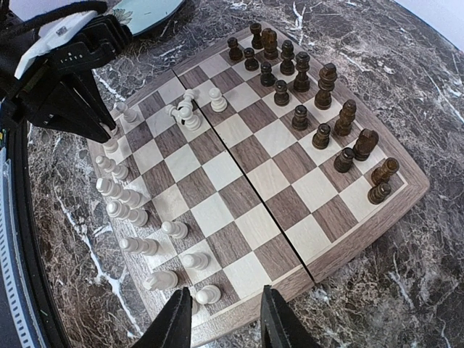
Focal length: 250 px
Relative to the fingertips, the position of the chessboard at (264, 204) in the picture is higher.
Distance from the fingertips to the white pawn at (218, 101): 7.8 in.
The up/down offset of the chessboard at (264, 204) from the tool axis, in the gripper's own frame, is 1.1 in down.
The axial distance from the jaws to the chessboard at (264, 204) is 4.6 in.
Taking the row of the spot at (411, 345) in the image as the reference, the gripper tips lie above it.
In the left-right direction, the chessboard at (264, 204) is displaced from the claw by 1.3 in right.
